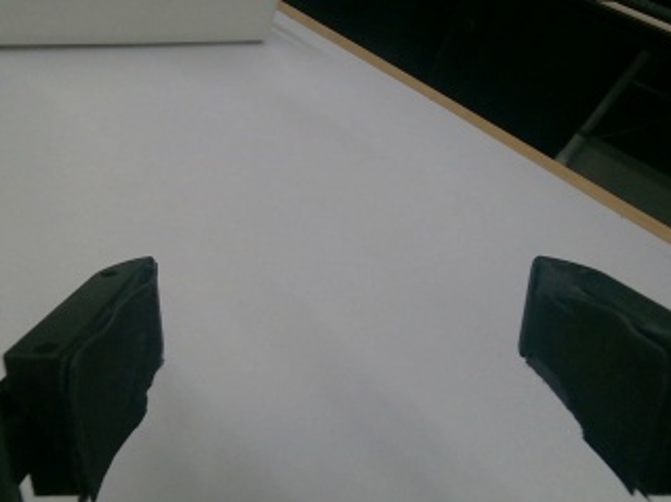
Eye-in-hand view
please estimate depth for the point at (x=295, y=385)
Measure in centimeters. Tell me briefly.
The distance from the camera to the point at (x=295, y=385) is 17.3 cm.
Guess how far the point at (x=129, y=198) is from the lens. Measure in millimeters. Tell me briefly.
Measured from the camera, the point at (x=129, y=198) is 217 mm away.
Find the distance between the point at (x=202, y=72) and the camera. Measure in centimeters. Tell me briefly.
From where the picture was taken, the point at (x=202, y=72) is about 34.7 cm away.
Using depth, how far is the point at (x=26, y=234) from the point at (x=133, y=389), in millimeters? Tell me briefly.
distance from the point at (x=26, y=234) to the point at (x=133, y=389) is roughly 145 mm
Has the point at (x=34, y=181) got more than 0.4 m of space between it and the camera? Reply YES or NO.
NO
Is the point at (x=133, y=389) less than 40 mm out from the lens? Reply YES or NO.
NO
